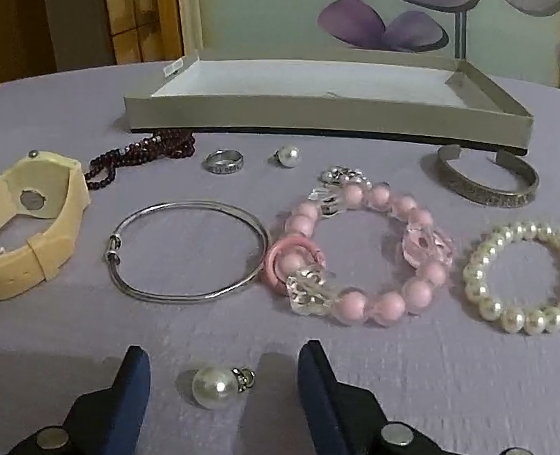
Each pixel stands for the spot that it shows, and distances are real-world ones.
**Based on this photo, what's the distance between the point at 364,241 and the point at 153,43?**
About 137.0in.

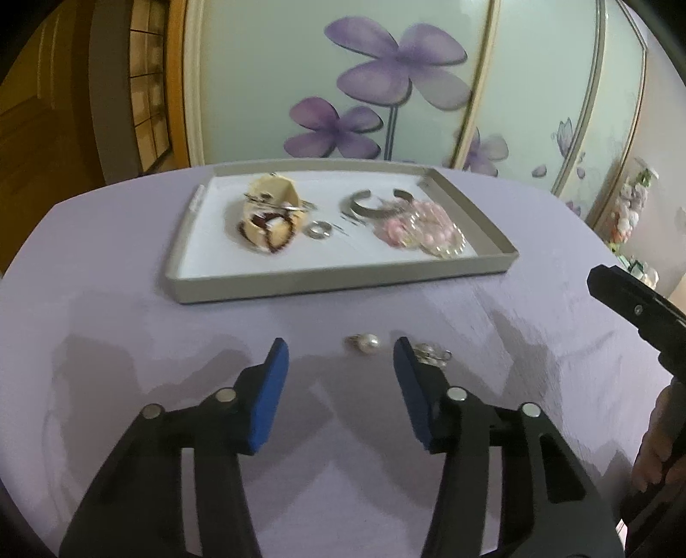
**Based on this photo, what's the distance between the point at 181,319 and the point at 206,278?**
About 1.5in.

